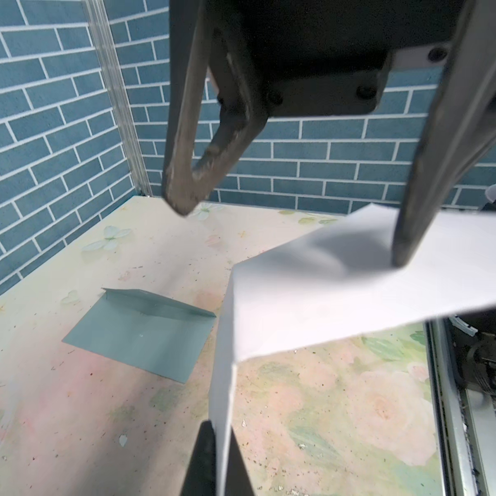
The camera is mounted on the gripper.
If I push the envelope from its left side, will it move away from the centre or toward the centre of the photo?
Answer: Toward the centre
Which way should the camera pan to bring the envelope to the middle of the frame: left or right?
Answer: Left
